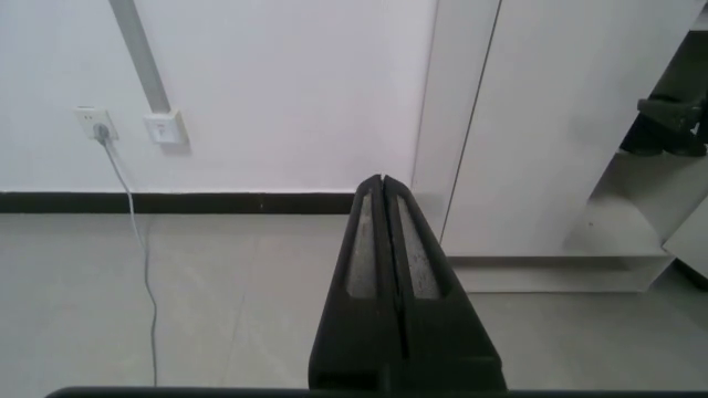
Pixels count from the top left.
Query: Please tell me the depth of the floor at (x=221, y=299) as seen from the camera. No need to be exact. Answer in a sentence.
Result: The estimated depth of the floor at (x=221, y=299) from the camera is 695 millimeters.
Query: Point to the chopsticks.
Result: I can't tell, because I don't see any chopsticks.
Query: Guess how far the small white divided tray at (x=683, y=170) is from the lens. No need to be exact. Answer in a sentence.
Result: I can't answer that: there isn't a small white divided tray in the photo.
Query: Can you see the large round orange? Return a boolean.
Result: false
Query: Which one is closer to the lens, the surface at (x=216, y=335) or the surface at (x=446, y=191), in this image? Answer in a sentence.
Result: In the comparison between the surface at (x=216, y=335) and the surface at (x=446, y=191), the closer to the camera is the surface at (x=446, y=191).
